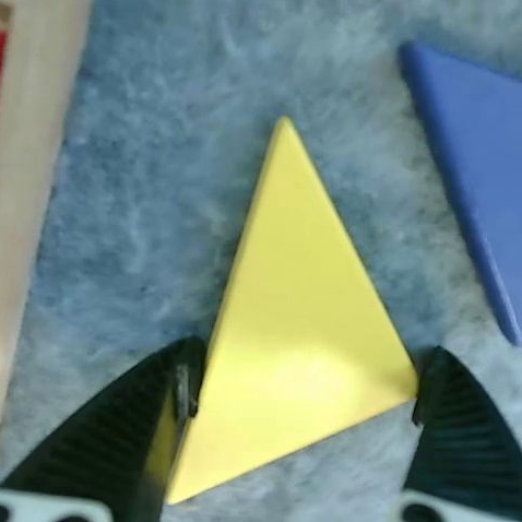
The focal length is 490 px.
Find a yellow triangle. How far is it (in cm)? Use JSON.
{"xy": [308, 358], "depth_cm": 10.4}
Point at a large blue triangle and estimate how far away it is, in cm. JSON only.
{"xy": [500, 133], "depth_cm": 8.4}
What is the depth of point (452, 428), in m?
0.089
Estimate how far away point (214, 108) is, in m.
0.086
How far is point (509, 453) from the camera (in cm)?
8.3
